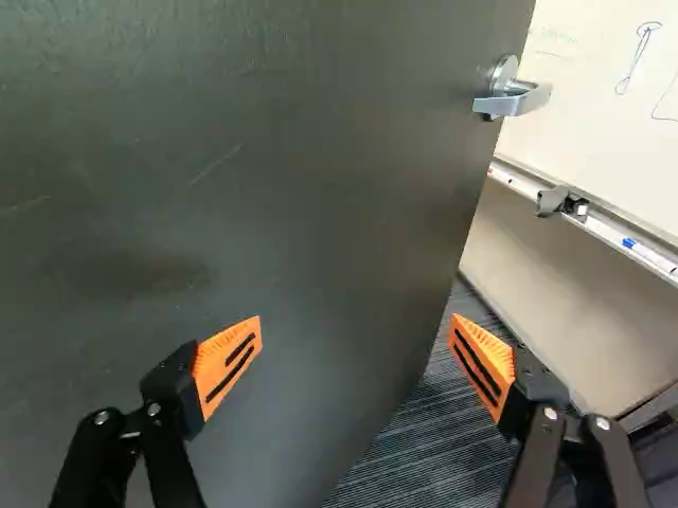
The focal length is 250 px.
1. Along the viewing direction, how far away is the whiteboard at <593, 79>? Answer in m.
0.631 meters.
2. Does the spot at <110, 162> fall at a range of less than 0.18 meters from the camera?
Yes.
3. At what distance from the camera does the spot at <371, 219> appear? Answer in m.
0.288 meters.
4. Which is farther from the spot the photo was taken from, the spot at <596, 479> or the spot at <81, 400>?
The spot at <81, 400>.
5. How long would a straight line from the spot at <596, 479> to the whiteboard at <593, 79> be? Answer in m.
0.949 meters.
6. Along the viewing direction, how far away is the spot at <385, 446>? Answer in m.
0.866 meters.
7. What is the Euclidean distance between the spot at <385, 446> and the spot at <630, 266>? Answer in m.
0.938 meters.
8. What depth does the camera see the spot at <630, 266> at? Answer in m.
0.712 meters.
